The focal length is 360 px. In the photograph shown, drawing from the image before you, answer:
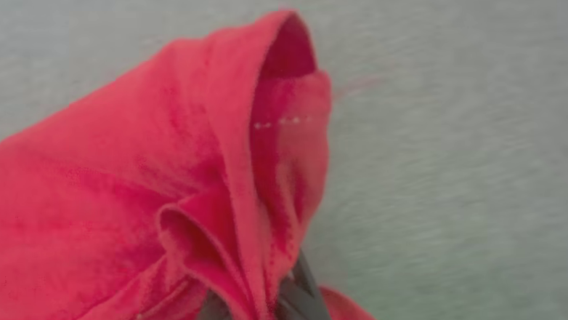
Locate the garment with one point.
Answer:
(80, 208)

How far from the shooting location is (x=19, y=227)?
0.14 metres

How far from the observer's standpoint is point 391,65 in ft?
0.60

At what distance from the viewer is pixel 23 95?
0.19m

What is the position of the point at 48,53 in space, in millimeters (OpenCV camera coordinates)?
(-138, -63, 200)

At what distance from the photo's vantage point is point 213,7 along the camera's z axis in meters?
0.20

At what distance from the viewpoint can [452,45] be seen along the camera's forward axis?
18.6 cm

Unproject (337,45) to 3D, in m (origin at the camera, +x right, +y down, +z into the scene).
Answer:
(0.027, -0.058, 0.187)

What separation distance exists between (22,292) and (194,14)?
16.3 cm

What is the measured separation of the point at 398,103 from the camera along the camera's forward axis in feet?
0.58

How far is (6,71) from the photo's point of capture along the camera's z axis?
0.20 metres

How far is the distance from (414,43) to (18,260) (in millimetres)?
211

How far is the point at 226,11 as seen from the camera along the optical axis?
0.20 m
